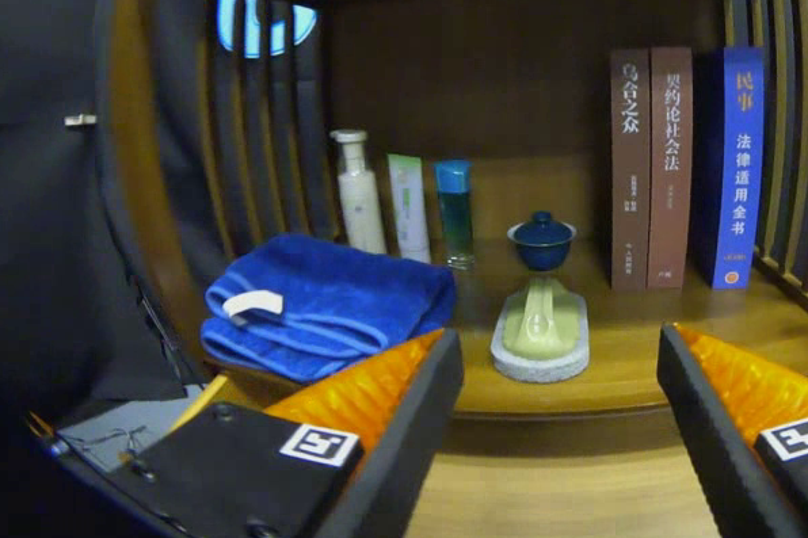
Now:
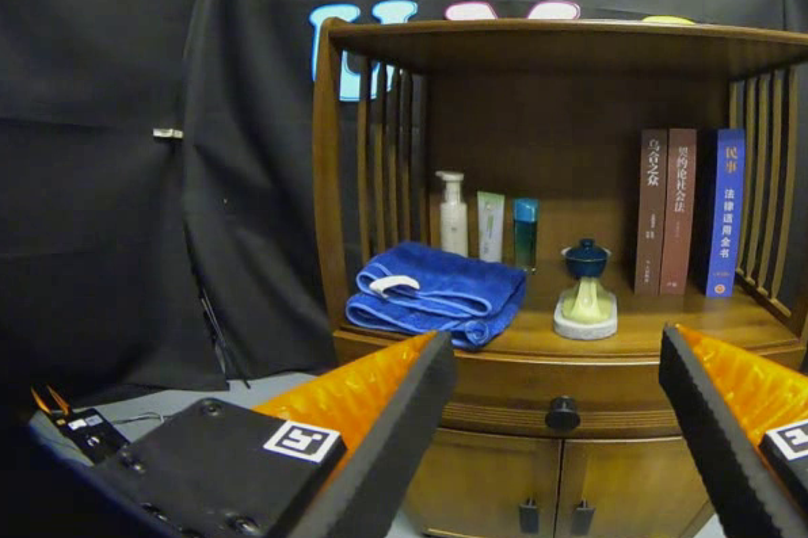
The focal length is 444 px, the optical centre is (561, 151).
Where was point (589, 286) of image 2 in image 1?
[542, 292]
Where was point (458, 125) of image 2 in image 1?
[366, 70]
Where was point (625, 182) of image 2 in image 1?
[592, 132]
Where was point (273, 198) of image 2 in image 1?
[192, 181]
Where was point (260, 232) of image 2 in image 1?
[185, 221]
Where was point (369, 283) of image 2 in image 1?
[222, 304]
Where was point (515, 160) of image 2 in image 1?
[441, 110]
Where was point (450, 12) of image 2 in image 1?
out of view
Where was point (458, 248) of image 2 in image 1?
[367, 235]
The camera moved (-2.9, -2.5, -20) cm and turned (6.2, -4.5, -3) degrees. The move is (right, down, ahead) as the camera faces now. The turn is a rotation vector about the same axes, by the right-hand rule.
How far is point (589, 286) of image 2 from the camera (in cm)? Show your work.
Match in image 1: (542, 292)
Lens distortion: too large to triangulate
Estimated depth ≈ 50.0 cm
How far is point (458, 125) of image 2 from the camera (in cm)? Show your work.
Match in image 1: (366, 70)
Lens distortion: too large to triangulate
Estimated depth ≈ 76.5 cm
